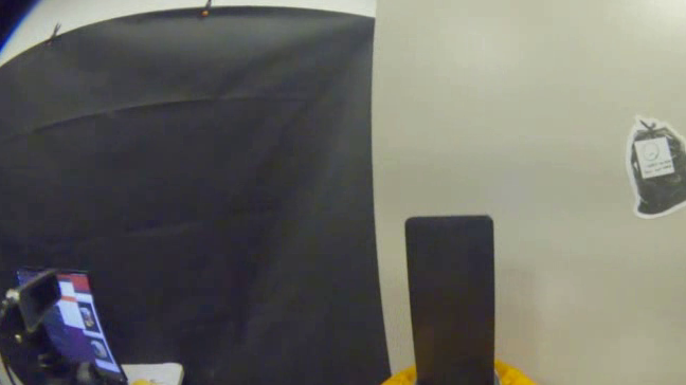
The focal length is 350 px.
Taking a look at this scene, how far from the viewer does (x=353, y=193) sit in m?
0.834

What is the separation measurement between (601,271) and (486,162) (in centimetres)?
9.2

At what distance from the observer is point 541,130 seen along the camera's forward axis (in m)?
0.159

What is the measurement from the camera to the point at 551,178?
0.153 m

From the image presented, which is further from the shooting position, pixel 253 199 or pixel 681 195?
pixel 253 199

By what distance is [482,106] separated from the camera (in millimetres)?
178

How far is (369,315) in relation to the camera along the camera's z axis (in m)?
0.764

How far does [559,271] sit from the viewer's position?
0.474 feet

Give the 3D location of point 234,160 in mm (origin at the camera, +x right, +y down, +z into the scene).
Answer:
(-266, -92, 795)

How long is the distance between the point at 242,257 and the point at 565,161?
71.1 cm

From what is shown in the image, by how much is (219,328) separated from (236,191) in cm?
34.9

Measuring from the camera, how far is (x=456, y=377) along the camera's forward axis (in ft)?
0.361

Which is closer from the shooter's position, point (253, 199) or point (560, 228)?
point (560, 228)

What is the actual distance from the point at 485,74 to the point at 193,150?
2.466 feet

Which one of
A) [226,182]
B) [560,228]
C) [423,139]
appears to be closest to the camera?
[560,228]

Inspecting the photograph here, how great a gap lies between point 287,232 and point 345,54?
594 mm

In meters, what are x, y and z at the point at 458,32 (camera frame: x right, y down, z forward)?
(0.065, -0.121, 0.192)

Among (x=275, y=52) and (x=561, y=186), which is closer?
(x=561, y=186)

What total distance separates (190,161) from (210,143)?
6.8 centimetres

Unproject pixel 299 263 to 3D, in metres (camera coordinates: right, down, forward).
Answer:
(-0.105, 0.178, 0.763)

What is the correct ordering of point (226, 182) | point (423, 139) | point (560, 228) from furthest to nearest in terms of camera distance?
point (226, 182) > point (423, 139) > point (560, 228)

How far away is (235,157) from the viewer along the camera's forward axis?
79.8cm

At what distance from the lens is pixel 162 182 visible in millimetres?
742
